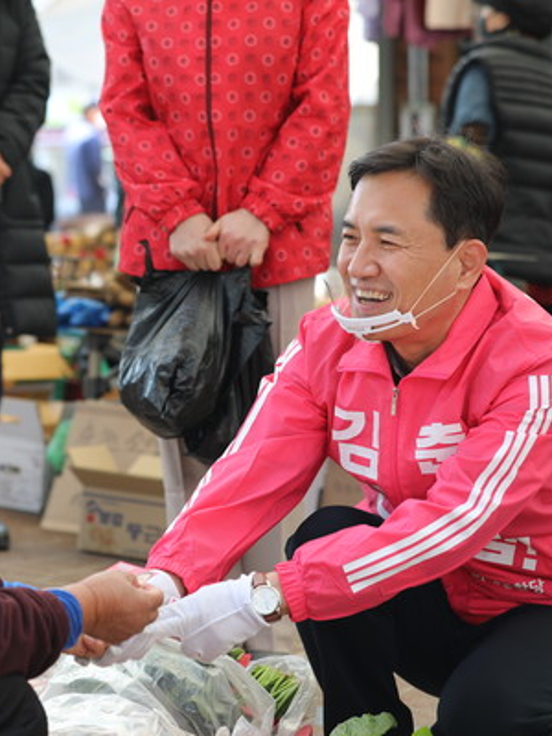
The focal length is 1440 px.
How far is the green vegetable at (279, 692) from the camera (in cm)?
293.9
